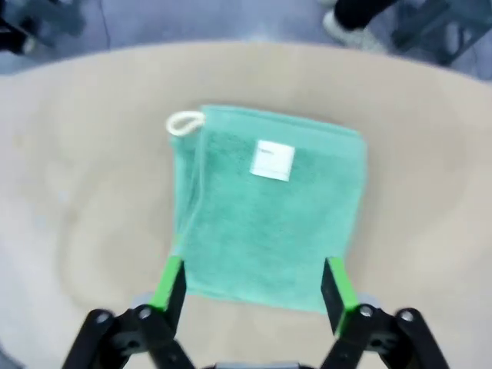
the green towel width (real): 17.5 cm.
